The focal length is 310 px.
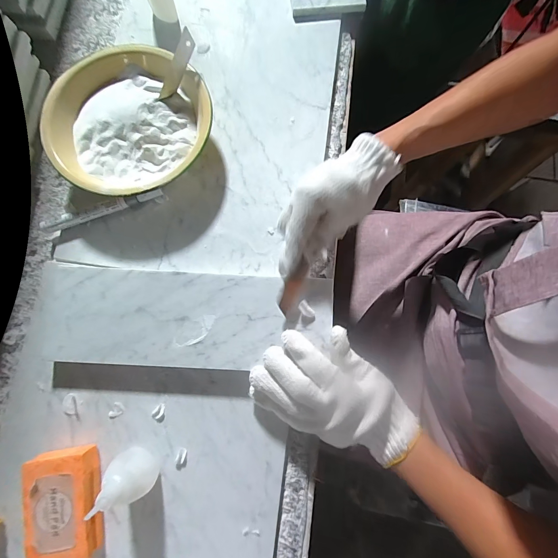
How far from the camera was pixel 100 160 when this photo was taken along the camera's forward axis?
0.37 meters

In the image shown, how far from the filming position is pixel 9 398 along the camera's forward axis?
0.35 meters

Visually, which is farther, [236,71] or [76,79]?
[236,71]

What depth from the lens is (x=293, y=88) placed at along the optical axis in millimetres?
415

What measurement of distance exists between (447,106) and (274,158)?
19.3cm

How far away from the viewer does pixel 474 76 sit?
0.963 ft

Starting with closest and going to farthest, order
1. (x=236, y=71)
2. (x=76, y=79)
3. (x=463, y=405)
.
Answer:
1. (x=463, y=405)
2. (x=76, y=79)
3. (x=236, y=71)

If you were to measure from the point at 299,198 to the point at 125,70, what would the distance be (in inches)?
11.54

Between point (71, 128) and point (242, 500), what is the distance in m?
0.47

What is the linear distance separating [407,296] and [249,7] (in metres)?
0.46

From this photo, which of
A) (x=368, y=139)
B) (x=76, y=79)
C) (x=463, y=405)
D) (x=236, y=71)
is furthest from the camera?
(x=236, y=71)

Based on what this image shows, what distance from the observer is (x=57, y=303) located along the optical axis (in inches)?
13.40

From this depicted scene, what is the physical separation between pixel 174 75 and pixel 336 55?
22.4cm

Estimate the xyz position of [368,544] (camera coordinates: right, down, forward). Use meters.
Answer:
(0.296, 0.877, 1.019)

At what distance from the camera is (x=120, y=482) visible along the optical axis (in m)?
0.28

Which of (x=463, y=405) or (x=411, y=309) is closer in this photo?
(x=463, y=405)

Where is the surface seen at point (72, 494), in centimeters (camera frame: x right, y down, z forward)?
(-20.2, 21.1, 30.3)

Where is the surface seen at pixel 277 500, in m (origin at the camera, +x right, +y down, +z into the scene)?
(-0.002, 0.229, 0.321)

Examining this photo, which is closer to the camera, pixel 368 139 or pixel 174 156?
pixel 368 139

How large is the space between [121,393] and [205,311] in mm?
132

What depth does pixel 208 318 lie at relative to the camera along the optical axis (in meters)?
0.33

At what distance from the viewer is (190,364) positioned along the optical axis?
32.7cm

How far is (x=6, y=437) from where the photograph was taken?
34.3cm
